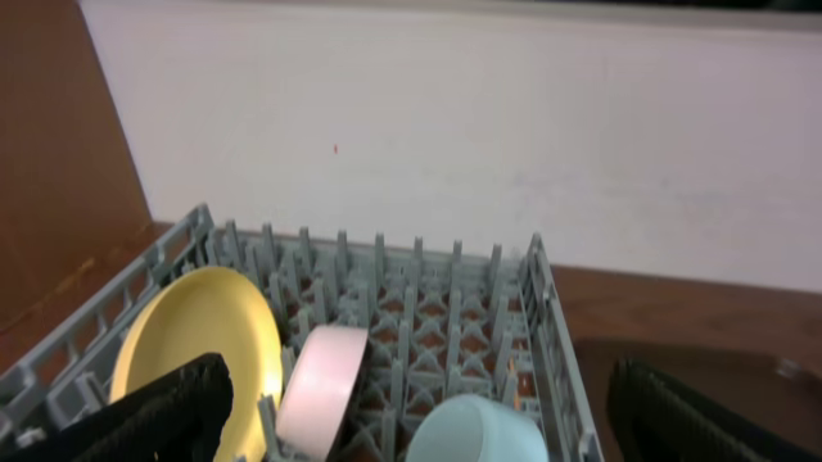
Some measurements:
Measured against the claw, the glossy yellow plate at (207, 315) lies left.
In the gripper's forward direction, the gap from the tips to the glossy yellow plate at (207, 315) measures 220 millimetres.
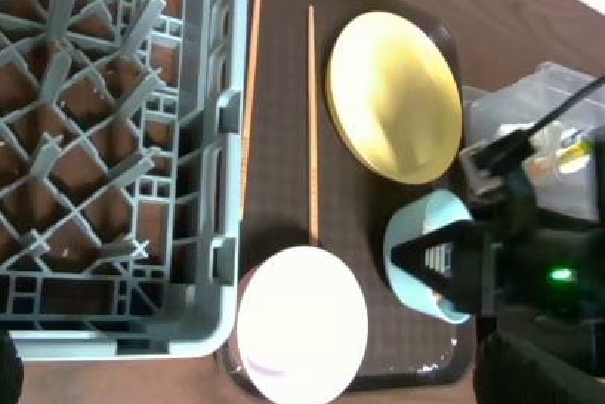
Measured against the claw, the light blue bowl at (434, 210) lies right.
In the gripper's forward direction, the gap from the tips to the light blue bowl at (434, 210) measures 302 millimetres.
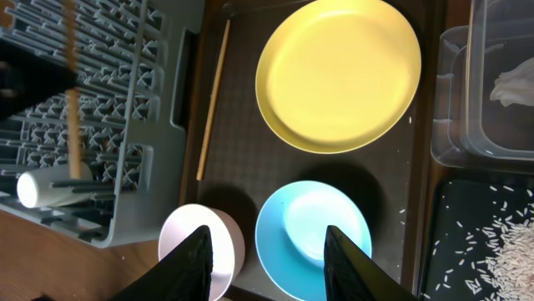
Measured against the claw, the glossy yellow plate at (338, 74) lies right.
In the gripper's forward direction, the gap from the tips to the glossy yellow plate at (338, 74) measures 255 millimetres.
